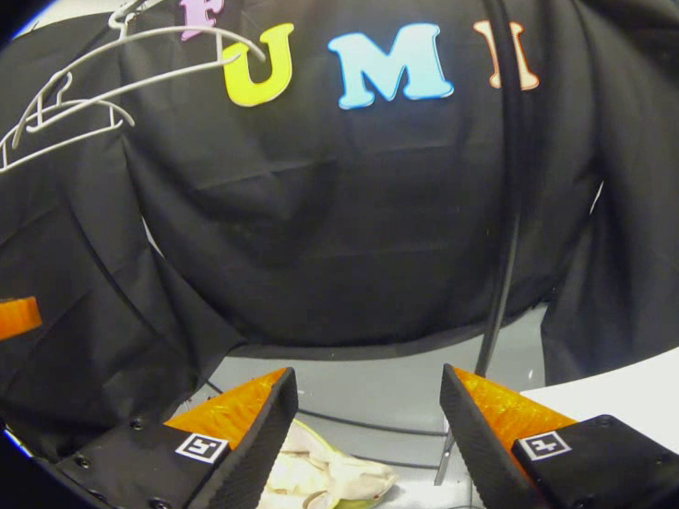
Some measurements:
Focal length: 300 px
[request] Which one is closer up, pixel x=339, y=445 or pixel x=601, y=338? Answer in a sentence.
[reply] Pixel x=601, y=338 is nearer the lens.
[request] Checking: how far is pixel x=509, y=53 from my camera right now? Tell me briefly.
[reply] Roughly 0.142 m from the viewpoint.
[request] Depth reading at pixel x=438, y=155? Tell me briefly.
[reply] Around 0.780 m.
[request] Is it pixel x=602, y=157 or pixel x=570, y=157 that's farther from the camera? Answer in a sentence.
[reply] Pixel x=570, y=157 is the more distant one.
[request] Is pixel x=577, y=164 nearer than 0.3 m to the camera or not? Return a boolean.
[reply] False
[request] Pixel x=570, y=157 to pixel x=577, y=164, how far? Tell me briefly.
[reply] Close to 0.035 m.
